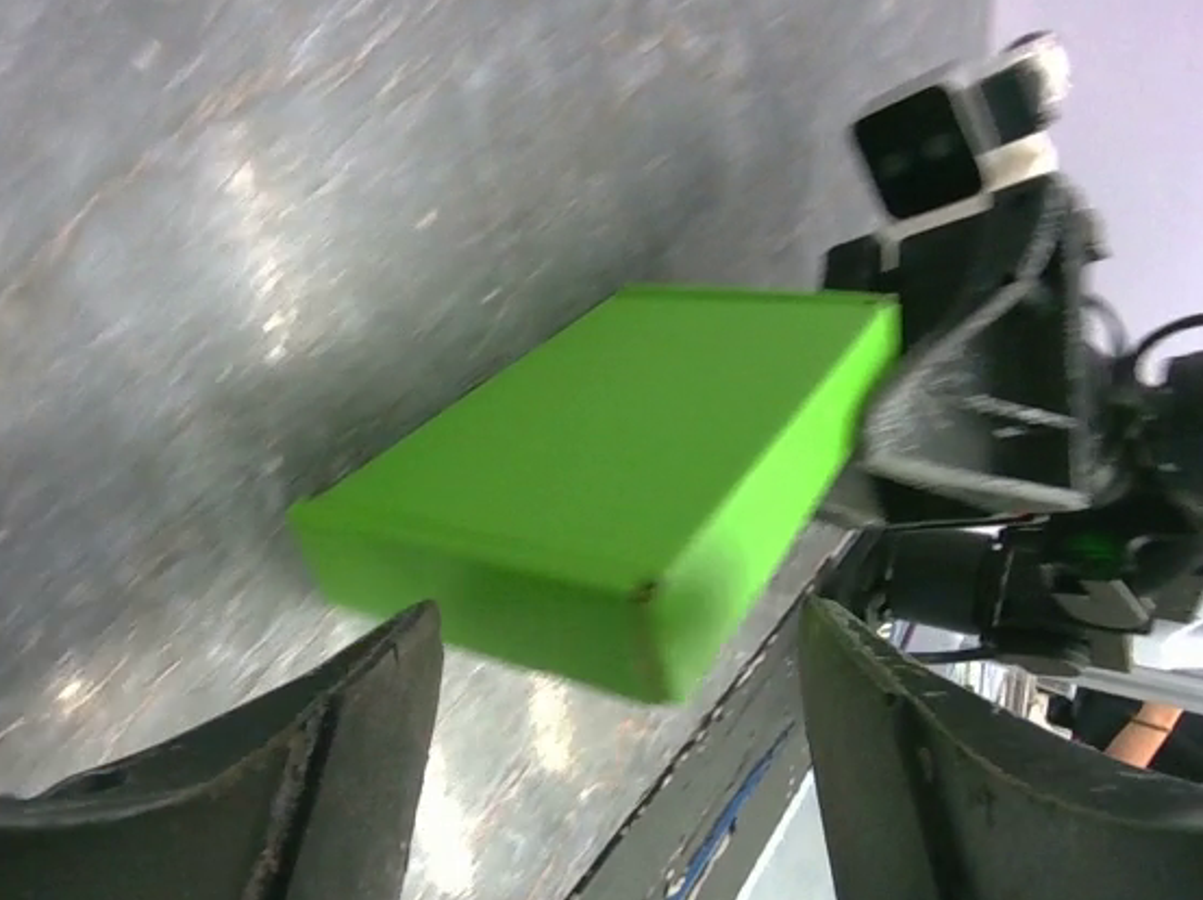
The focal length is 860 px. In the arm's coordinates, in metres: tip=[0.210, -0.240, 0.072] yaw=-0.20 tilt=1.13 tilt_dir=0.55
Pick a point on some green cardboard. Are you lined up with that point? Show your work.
Green cardboard: at (599, 509)
Where the gripper would land if it went straight down: (615, 618)
Gap right in the image: about 0.001 m
Gap up in the image: about 0.019 m
Image right, in the arm's axes = (cos(yaw), sin(yaw)) = (cos(-0.20), sin(-0.20)) = (0.980, -0.199)
Image up, in the arm's axes = (-sin(yaw), cos(yaw)) = (0.199, 0.980)
Move = gap right * image right + gap up * image up = 0.001 * (0.980, -0.199) + 0.019 * (0.199, 0.980) = (0.005, 0.018) m
New position = tip + move = (0.210, -0.240) + (0.005, 0.018) = (0.215, -0.222) m
Length of the move = sqrt(0.005^2 + 0.018^2) = 0.019 m
Lined up (within 0.02 m)? 0.019 < 0.02, so yes
